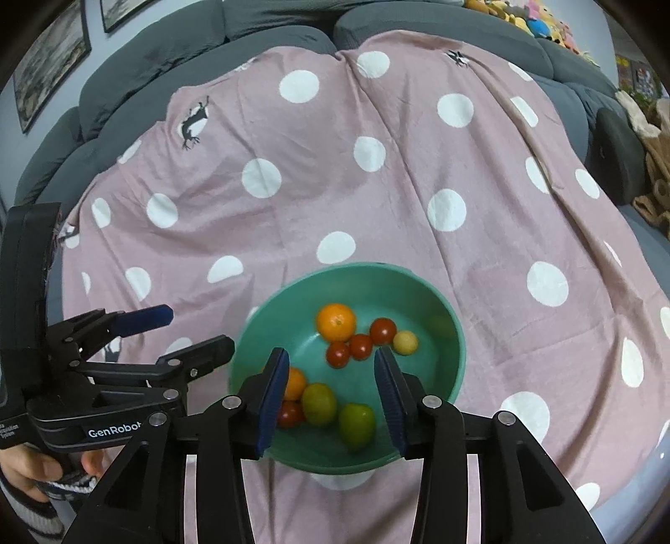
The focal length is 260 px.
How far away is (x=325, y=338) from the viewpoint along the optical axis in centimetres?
28.7

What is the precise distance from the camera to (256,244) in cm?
44.8

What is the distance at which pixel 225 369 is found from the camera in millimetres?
309

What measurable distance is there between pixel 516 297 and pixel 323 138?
38.4cm

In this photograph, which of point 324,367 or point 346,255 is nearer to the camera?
point 324,367

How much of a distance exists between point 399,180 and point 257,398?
1.388ft

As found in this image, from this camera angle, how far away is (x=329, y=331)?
280 millimetres

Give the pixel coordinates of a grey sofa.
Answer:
(201,45)

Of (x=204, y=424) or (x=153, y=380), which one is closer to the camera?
(x=204, y=424)

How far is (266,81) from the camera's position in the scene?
1.071 feet

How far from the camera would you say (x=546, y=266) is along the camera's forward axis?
27.1 centimetres

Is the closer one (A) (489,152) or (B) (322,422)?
(B) (322,422)

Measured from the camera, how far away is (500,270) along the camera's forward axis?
306 mm

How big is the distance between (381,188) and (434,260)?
16.4 cm

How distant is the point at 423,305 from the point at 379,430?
0.127 m

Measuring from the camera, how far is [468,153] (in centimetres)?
33.5

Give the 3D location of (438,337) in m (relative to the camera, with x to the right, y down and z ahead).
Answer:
(0.101, 0.050, 0.232)

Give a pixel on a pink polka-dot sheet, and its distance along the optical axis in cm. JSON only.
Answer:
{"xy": [335, 176], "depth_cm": 42.4}

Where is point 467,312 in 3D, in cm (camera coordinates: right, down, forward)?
(17.5, 3.4, 30.4)
